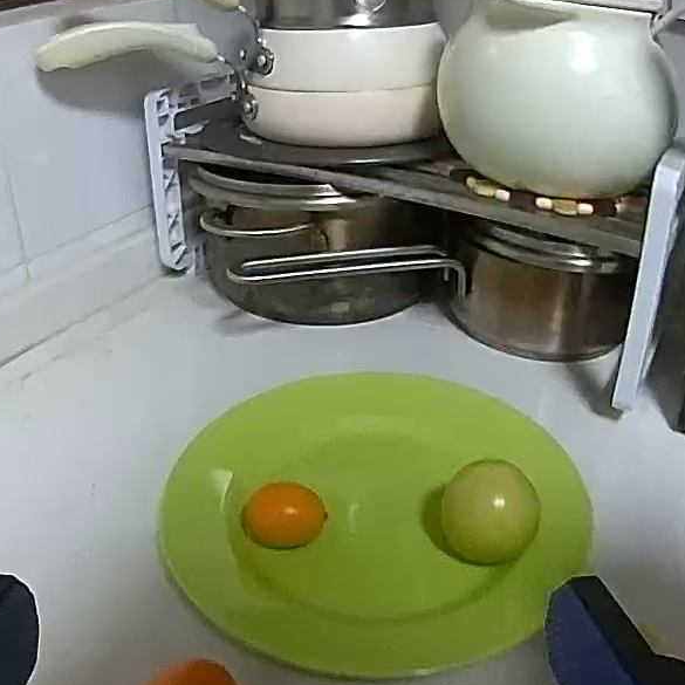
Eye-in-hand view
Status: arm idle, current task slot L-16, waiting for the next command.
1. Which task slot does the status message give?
Task slot L-16
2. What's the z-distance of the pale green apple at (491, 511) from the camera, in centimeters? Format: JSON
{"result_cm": 31.8}
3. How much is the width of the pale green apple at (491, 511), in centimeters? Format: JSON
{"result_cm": 5.2}
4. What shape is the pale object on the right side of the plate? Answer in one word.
Round
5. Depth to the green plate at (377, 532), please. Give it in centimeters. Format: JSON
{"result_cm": 36.0}
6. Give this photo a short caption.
Kitchen counter with plate and cookware
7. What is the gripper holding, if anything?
The gripper isn't holding anything.
